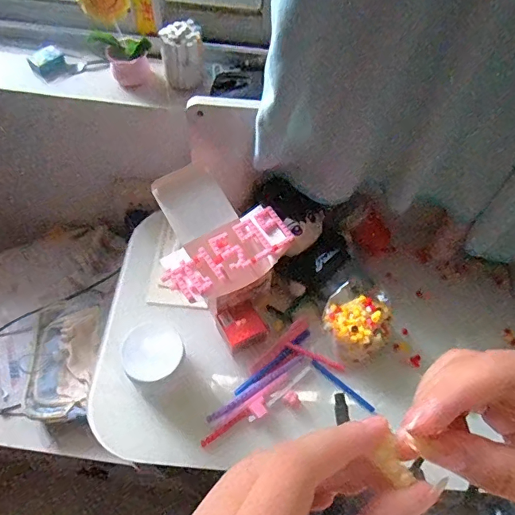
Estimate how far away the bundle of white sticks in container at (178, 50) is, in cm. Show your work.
Edges: (177, 21), (187, 91)
Real size: about 9.9 cm
Apparent size = sqrt((187 - 177)^2 + (91 - 21)^2) = 71 px
Focal length: about 450 px
Depth = focal length * real size / apparent size = 450 * 9.9 / 71 = 62.7 cm
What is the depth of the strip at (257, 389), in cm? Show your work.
Edges: (207, 422), (304, 358)
Real size: about 15.4 cm
Apparent size = sqrt((304 - 207)^2 + (422 - 358)^2) = 116 px
Depth = focal length * real size / apparent size = 450 * 15.4 / 116 = 59.7 cm
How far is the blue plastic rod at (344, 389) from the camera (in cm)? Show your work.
Edges: (311, 361), (375, 413)
Real size: about 11.0 cm
Apparent size = sqrt((375 - 311)^2 + (413 - 361)^2) = 82 px
Depth = focal length * real size / apparent size = 450 * 11.0 / 82 = 60.4 cm
